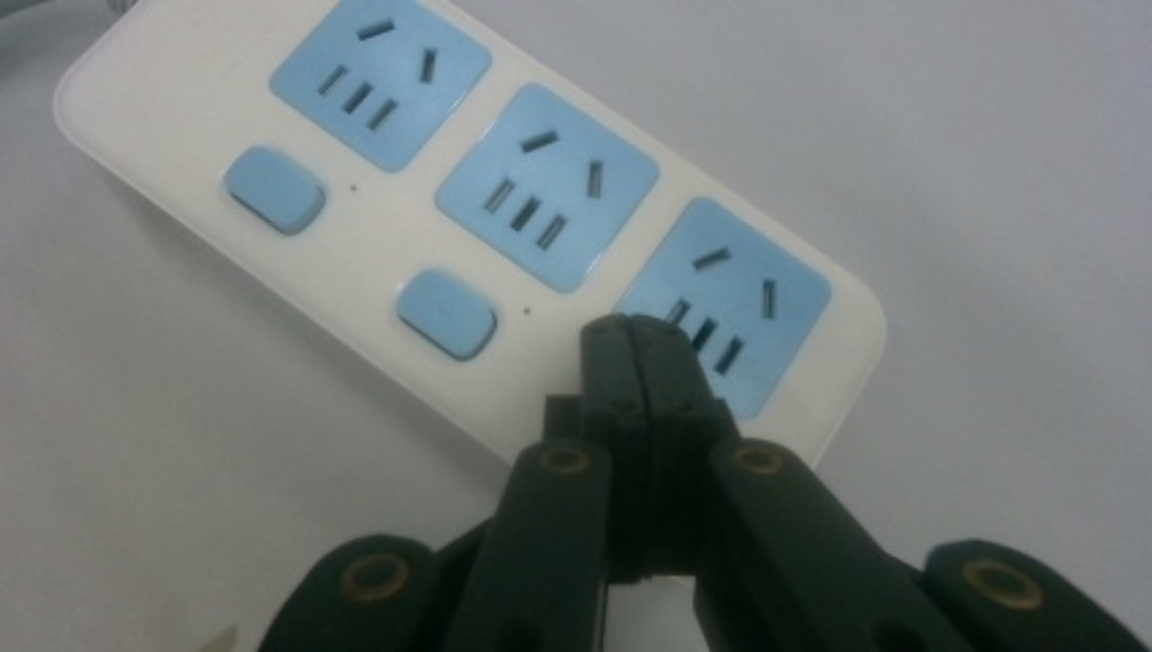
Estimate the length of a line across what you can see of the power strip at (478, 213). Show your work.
Actual span ~ 7.0 cm
Opposite edges: (376, 364), (569, 81)
Span in the image = sqrt((569 - 376)**2 + (364 - 81)**2) = 343 px
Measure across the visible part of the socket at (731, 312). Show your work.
Actual span ~ 3.4 cm
Opposite edges: (652, 254), (795, 358)
Span in the image = sqrt((795 - 652)**2 + (358 - 254)**2) = 177 px
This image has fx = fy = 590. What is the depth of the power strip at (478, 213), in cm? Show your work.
Distance = focal length * actual span / span in the image = 590 * 7.0 / 343 = 12.0 cm
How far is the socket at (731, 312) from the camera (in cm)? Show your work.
Distance = focal length * actual span / span in the image = 590 * 3.4 / 177 = 11.3 cm
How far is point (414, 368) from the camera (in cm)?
11.0
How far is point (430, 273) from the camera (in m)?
0.11
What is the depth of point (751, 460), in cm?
7.1
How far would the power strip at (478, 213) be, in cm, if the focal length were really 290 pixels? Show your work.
Distance = focal length * actual span / span in the image = 290 * 7.0 / 343 = 5.9 cm
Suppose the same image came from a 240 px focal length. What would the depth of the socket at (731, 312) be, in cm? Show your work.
Distance = focal length * actual span / span in the image = 240 * 3.4 / 177 = 4.6 cm
